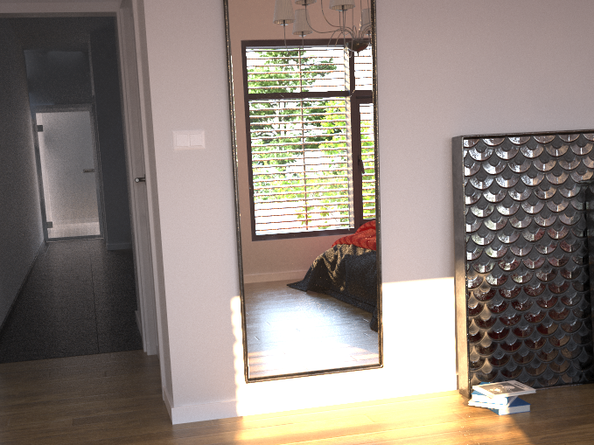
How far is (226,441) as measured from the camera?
3239mm

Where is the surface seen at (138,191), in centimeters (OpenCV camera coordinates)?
(-96, -19, 468)

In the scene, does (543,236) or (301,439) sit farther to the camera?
(543,236)

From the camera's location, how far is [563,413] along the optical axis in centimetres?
344

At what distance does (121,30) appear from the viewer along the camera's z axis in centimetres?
463

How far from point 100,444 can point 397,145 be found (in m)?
1.91

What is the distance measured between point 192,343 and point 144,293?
1349mm

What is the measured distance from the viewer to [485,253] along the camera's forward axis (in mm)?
3715

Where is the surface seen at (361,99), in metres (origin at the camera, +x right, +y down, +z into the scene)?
(0.29, -0.55, 3.60)

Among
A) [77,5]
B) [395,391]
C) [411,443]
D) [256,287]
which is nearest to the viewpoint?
[411,443]

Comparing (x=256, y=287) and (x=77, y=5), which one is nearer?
(x=256, y=287)

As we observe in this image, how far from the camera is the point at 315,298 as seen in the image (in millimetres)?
3609

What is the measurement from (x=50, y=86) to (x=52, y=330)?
24.2 ft

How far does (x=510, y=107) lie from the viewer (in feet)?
12.5

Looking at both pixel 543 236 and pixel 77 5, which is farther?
pixel 77 5

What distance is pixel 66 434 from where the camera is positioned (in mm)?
3390

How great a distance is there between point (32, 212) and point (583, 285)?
805 cm

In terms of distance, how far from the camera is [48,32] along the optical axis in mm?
10326

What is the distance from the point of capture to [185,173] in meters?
3.42

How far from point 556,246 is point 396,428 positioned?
1229 millimetres

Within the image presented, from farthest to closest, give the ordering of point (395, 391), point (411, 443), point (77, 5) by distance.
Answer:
1. point (77, 5)
2. point (395, 391)
3. point (411, 443)

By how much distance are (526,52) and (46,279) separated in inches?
234

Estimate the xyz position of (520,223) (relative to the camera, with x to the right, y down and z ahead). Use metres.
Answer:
(1.06, 0.01, 3.76)
